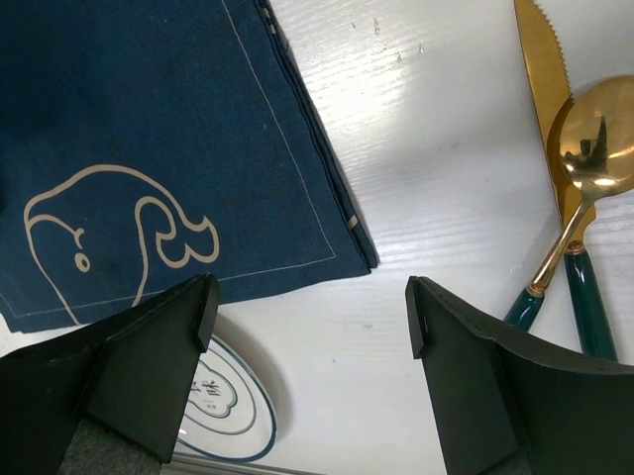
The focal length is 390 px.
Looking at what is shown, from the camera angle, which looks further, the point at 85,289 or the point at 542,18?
the point at 85,289

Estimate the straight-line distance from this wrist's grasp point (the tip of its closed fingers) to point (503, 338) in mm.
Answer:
78

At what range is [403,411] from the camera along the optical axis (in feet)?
0.93

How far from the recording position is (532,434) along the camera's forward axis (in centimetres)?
6.4

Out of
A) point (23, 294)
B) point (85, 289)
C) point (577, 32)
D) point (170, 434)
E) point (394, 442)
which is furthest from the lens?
point (23, 294)

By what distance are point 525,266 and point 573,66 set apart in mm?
96

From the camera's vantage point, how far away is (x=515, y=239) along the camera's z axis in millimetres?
197

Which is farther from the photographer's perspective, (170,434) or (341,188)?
(341,188)

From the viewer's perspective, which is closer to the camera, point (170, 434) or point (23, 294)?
point (170, 434)

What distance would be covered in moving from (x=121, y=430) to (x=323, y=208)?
16.1 cm

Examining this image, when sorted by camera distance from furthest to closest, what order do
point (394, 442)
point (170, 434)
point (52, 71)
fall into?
point (394, 442) > point (52, 71) > point (170, 434)

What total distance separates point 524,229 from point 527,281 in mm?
31

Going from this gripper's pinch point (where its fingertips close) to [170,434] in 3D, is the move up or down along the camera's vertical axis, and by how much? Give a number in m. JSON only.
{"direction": "down", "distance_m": 0.040}

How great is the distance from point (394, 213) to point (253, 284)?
11.8 centimetres

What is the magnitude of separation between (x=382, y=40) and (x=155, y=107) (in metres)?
0.15

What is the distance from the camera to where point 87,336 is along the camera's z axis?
0.286ft

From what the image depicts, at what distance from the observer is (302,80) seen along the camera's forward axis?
20.2 cm

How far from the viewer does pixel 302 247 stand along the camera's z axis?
9.72 inches

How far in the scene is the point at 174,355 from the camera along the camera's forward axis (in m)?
0.12

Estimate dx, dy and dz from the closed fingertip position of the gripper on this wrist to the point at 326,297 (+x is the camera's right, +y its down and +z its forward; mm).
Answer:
(6, 23, 111)

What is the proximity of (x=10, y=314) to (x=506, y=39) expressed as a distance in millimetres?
550

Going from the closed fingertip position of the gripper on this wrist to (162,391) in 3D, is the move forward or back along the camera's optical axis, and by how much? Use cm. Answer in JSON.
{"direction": "back", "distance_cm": 4.1}

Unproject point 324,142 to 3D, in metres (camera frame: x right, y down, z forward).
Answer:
(-0.001, -0.050, 0.211)

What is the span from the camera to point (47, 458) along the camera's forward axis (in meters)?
0.07

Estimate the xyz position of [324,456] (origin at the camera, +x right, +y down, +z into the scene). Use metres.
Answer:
(-0.001, 0.199, 0.345)

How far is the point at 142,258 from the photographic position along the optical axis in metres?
0.31

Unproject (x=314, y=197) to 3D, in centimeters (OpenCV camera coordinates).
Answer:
(-0.7, -2.2, 22.8)
